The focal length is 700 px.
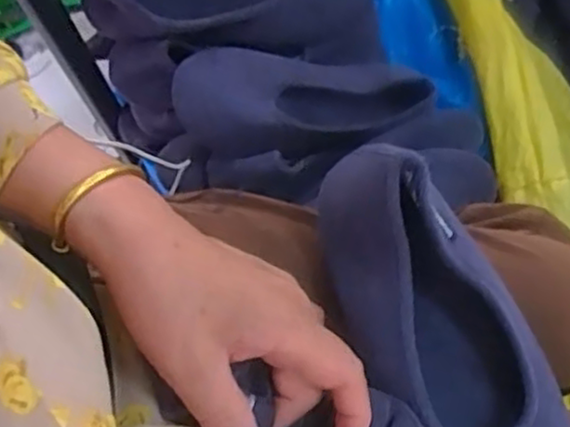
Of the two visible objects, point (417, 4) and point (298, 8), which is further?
point (417, 4)

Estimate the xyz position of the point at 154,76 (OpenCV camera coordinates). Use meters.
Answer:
(-0.111, -0.119, 0.653)

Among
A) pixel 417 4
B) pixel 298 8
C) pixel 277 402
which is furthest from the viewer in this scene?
pixel 417 4

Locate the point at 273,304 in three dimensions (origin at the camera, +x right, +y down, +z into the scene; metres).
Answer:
(-0.004, 0.041, 0.311)

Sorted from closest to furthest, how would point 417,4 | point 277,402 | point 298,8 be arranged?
point 277,402, point 298,8, point 417,4

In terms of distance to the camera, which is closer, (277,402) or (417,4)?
(277,402)

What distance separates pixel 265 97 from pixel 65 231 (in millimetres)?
346

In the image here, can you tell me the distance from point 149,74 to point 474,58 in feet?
1.186

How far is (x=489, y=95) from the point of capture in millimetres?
762

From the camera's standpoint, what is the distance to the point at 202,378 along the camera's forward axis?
29.9 cm

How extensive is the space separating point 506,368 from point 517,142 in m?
0.428

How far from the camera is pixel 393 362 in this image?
1.144 ft

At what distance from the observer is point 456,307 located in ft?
1.245

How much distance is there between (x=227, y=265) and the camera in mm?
324

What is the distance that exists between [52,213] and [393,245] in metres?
0.161

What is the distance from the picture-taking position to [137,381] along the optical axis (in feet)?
1.114

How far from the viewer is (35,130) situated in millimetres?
336

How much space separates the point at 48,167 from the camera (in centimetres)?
33.0

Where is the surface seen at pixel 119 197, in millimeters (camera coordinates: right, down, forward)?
(-73, -6, 330)

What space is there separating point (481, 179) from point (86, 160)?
42.0cm

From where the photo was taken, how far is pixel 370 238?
365mm

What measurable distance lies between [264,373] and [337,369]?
0.121 feet
